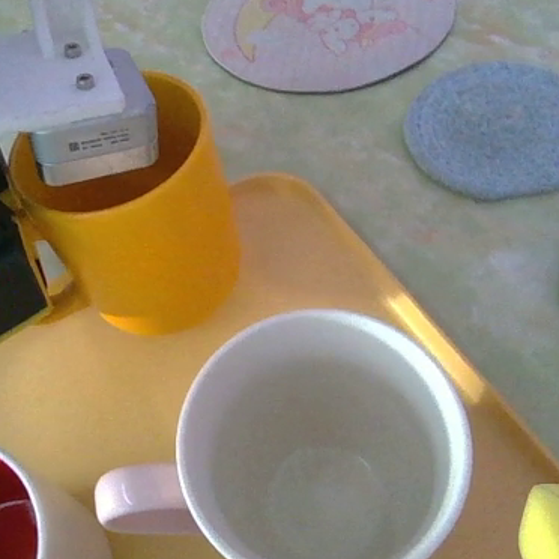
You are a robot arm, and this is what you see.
In a left-right flipped copy of this image, is the white cup @ (323, 448) to the left or right of the gripper? Return JSON.
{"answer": "left"}
If the image is split into two equal columns numbered 0 and 1 from the right, which holds the yellow cup @ (142, 223), column 0 or column 1? Return JSON.
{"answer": "column 1"}
If the blue-grey coaster @ (501, 129) must end up exactly halfway across the photo, which way does it travel, left or right? Return JSON.
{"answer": "left"}
